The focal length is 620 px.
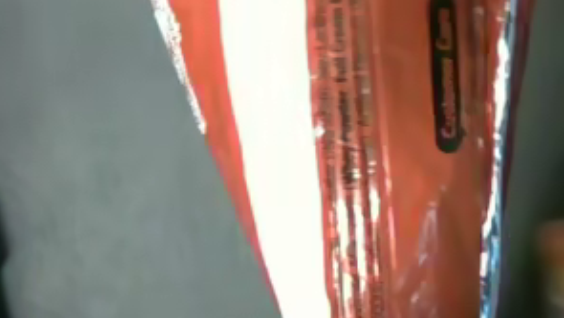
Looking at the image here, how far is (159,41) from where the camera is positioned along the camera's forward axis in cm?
24.1

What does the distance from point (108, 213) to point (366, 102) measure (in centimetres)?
19.3

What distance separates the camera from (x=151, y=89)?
0.24m

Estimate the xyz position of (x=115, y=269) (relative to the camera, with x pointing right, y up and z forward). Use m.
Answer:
(-0.060, -0.041, 0.243)

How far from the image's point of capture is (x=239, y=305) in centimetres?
24.4

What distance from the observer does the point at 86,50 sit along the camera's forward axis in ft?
0.79

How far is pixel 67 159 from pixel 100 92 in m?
0.03

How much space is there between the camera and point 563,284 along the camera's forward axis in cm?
21.9

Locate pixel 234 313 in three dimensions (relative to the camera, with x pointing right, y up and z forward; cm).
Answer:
(-1.7, -5.9, 24.4)

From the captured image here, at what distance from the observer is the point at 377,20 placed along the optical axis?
0.07 metres

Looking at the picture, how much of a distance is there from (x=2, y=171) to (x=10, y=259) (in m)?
0.03

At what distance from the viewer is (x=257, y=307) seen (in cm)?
24.4

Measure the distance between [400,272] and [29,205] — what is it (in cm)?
20.5

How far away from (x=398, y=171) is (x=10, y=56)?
0.689 feet

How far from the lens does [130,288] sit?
9.59 inches

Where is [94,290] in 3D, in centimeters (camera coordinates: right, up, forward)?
(-6.8, -4.9, 24.4)

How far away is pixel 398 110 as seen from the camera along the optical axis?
0.214 feet
